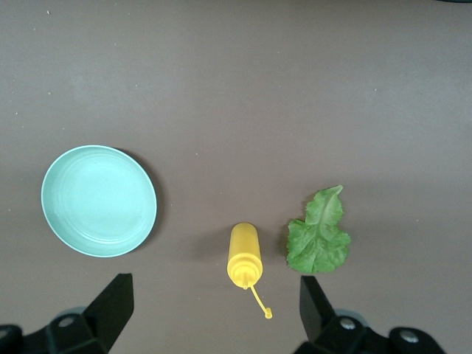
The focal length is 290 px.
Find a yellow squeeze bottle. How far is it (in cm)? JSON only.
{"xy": [245, 263], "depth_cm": 37.2}
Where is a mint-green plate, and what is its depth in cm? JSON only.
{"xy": [99, 200], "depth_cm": 50.5}
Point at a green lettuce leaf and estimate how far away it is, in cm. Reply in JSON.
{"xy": [317, 245], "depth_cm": 50.5}
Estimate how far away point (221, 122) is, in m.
0.481
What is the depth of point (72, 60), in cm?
46.7
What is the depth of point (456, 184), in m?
0.493
